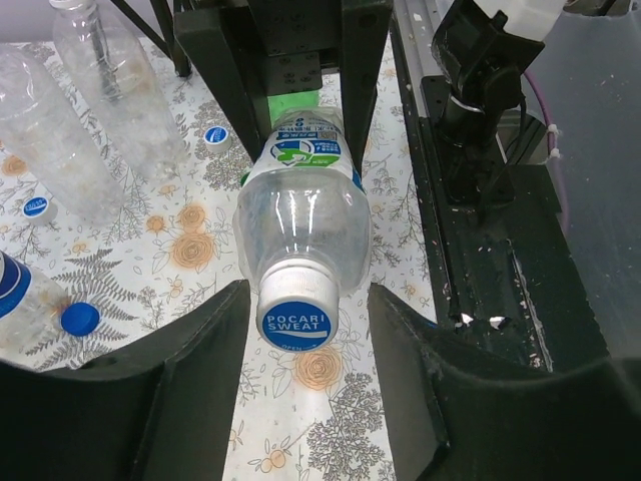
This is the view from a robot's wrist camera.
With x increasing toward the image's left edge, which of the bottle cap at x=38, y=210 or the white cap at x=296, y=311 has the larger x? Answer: the bottle cap
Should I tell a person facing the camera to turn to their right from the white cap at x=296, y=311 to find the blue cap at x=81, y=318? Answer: yes
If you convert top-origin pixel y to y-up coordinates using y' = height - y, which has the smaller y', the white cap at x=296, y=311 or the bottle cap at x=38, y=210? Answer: the white cap
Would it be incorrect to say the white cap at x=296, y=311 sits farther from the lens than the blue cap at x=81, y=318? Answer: yes
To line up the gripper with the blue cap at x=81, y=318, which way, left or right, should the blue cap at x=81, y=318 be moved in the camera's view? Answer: right
